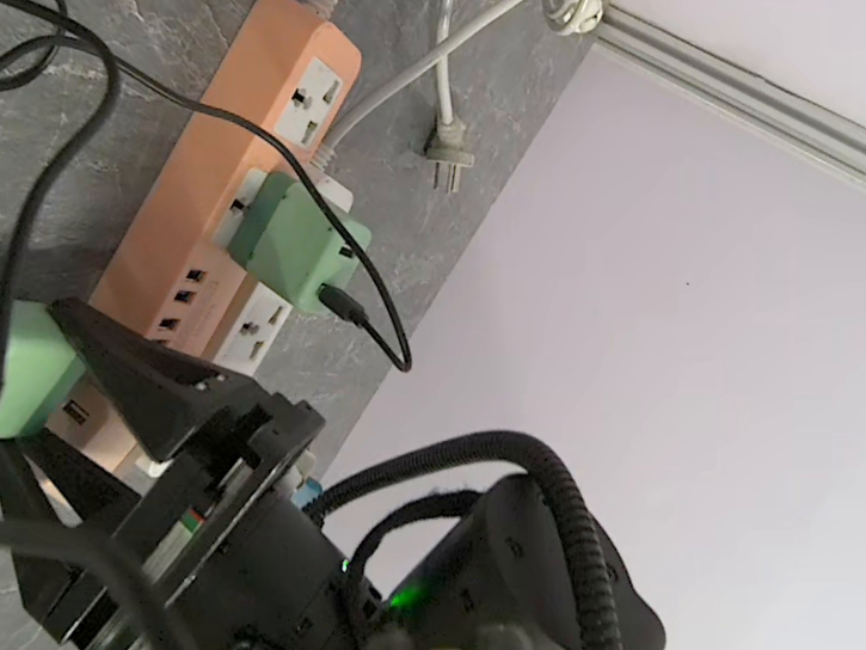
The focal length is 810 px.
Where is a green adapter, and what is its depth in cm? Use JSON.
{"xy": [287, 244], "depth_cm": 33.0}
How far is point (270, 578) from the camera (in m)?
0.237
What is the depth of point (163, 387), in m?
0.245
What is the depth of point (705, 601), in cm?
71.1
